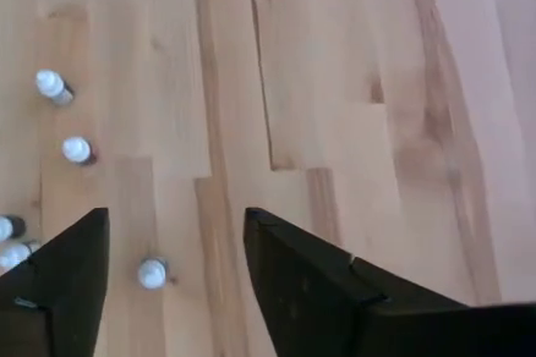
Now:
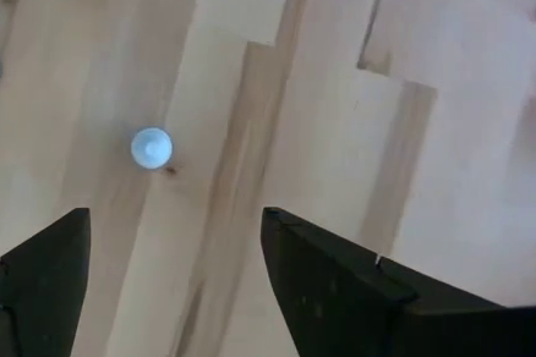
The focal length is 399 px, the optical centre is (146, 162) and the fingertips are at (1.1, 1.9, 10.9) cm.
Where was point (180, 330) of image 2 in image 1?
out of view
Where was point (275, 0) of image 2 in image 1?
[202, 146]
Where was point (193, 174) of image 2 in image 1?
[189, 277]
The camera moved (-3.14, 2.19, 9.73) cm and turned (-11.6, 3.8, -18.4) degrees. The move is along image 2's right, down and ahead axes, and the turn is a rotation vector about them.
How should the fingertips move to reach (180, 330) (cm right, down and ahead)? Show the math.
Same point in image 1: out of view, so can't triangulate
Depth ≈ 21.0 cm
Right of the camera = (x - centre x) * depth / focal length = (180 - 146) * 21.0 / 399 = 1.8 cm
Down from the camera = (y - centre y) * depth / focal length = (330 - 162) * 21.0 / 399 = 8.8 cm
From the fingertips = (right, down, depth) - fingertips = (1.8, 8.8, 21.0) - (1.1, 1.9, 10.9) = (0.7, 6.9, 10.1) cm
Between the fingers? no
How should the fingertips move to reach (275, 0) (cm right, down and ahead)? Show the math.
Same point in image 1: (202, 146)
Lens distortion: small
Without the rotation = (202, 146) rotated by (11.6, -3.8, 18.4) degrees = (192, 80)
Shift in x = 192 - 275 = -83 px
Pixels from centre = 192 - 146 = 46 px
Depth = (focal length * move right - pixels from centre * move ahead) / shift = (399 * (-3.14) - 46 * 9.73) / (-83) = (-1252.86 - 447.58) / (-83) = -1700.44 / (-83) = 20.5 cm
Right of the camera = (x - centre x) * depth / focal length = (275 - 146) * 20.5 / 399 = 6.6 cm
Down from the camera = (y - centre y) * depth / focal length = (0 - 162) * 20.5 / 399 = -8.3 cm
From the fingertips = (right, down, depth) - fingertips = (6.6, -8.3, 20.5) - (1.1, 1.9, 10.9) = (5.5, -10.2, 9.6) cm
Between the fingers? no
